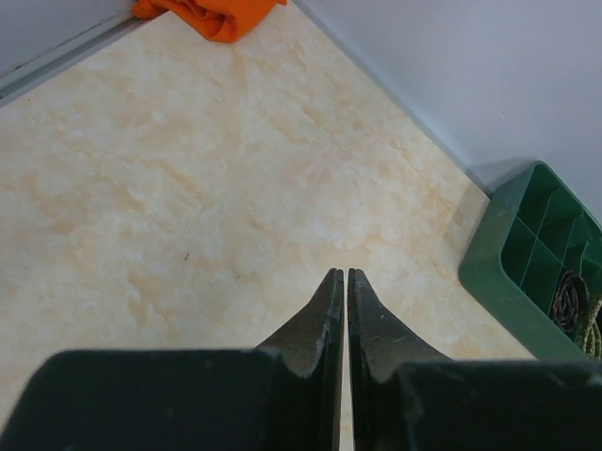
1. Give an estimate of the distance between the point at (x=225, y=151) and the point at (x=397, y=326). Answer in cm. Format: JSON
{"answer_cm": 41.7}
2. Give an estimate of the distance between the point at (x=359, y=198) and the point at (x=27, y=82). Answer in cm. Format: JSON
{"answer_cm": 37.4}
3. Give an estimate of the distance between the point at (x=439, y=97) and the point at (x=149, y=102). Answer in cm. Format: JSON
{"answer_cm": 41.1}
